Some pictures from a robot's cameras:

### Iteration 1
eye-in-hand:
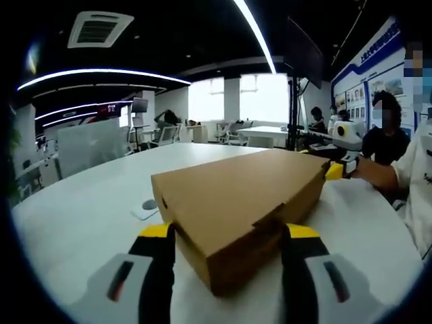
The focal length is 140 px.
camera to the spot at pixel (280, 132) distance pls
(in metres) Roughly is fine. 2.2 m.
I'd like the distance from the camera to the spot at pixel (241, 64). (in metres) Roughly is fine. 4.0 m.
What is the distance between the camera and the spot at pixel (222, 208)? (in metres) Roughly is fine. 0.1 m.

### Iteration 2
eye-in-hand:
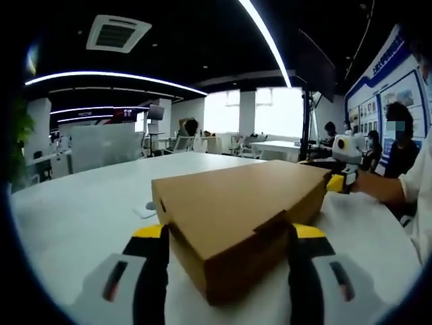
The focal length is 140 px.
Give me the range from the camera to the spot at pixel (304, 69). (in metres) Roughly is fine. 0.6 m.

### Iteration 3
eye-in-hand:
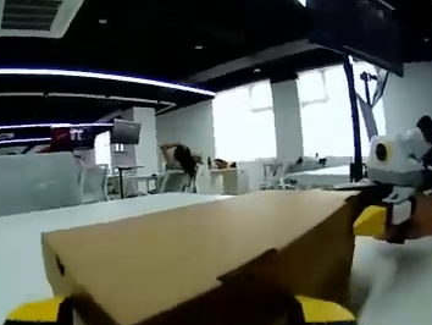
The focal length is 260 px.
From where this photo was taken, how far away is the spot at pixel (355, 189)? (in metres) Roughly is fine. 0.3 m.
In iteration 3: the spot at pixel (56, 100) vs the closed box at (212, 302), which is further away The spot at pixel (56, 100).
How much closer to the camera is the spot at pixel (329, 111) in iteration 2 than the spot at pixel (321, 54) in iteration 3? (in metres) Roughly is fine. 0.9 m.
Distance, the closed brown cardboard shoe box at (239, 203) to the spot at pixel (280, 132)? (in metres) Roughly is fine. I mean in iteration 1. 2.3 m.
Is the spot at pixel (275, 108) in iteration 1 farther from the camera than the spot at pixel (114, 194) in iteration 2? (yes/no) Yes.
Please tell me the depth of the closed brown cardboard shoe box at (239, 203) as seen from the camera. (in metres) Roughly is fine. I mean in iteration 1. 0.1 m.
